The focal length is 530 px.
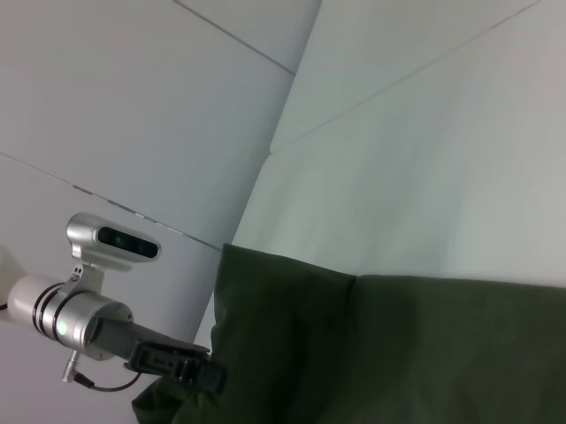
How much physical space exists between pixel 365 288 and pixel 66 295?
304 millimetres

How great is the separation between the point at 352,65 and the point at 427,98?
287 mm

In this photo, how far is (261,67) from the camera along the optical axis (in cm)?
115.0

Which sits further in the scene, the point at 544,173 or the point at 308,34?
the point at 308,34

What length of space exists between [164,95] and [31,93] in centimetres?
23.4

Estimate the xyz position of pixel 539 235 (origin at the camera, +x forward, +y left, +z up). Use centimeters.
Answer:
(38.1, -17.6, -1.5)

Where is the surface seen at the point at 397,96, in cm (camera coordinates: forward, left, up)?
(67.2, -13.6, 14.8)

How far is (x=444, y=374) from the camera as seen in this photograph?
369 millimetres

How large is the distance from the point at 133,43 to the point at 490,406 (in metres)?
0.94

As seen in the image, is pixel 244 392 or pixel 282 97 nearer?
pixel 244 392

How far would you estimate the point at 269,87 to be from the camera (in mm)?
1156

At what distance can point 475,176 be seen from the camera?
47.0 centimetres

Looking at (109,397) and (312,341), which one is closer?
(312,341)

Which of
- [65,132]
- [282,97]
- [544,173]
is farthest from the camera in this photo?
[282,97]

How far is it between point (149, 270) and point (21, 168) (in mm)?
290

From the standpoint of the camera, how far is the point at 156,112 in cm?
105.3

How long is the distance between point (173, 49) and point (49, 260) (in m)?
0.47

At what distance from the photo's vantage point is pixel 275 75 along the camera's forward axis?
1.16 m

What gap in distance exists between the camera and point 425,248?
1.597ft

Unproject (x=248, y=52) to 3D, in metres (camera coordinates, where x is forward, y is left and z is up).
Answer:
(1.138, 0.085, 0.344)

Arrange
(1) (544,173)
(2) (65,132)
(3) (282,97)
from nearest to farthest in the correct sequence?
(1) (544,173) → (2) (65,132) → (3) (282,97)

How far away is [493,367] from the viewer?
33.8 centimetres

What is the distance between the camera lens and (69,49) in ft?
3.25
